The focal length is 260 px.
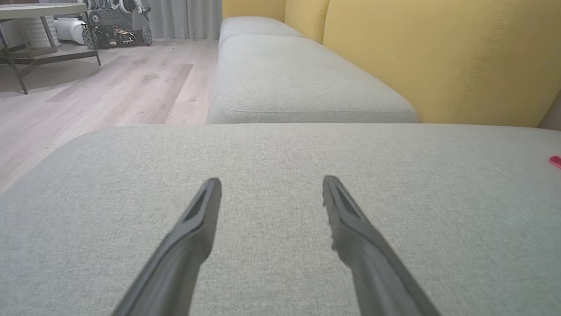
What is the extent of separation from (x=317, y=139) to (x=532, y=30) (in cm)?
56.3

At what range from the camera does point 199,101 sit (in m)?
1.54

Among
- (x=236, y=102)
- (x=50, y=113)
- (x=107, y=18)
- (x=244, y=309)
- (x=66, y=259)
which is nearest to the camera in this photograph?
(x=244, y=309)

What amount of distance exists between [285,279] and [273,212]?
73 millimetres

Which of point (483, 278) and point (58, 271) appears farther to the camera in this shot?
point (483, 278)

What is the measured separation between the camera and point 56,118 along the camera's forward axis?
4.027 ft

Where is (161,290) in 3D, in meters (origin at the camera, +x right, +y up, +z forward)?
(-0.028, -0.031, 0.059)

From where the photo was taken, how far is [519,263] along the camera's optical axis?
0.769ft

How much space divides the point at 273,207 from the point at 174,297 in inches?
8.32

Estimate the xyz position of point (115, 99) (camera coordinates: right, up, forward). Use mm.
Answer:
(-976, 350, 1476)

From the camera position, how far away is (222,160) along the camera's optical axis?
0.34m

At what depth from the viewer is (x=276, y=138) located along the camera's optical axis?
1.351ft

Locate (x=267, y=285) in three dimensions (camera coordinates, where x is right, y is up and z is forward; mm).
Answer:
(-10, -102, 202)

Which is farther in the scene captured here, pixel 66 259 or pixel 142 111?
pixel 142 111

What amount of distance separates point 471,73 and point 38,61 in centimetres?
247.7

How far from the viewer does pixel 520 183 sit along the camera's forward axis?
1.097 ft

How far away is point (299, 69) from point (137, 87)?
1336mm

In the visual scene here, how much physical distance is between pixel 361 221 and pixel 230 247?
0.17m

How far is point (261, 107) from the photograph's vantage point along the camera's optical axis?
2.037 feet

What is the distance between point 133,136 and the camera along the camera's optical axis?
40.3 cm

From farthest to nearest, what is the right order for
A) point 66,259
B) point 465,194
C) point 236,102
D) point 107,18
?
point 107,18, point 236,102, point 465,194, point 66,259

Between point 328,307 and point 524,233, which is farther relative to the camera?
point 524,233

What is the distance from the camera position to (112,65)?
2.10m
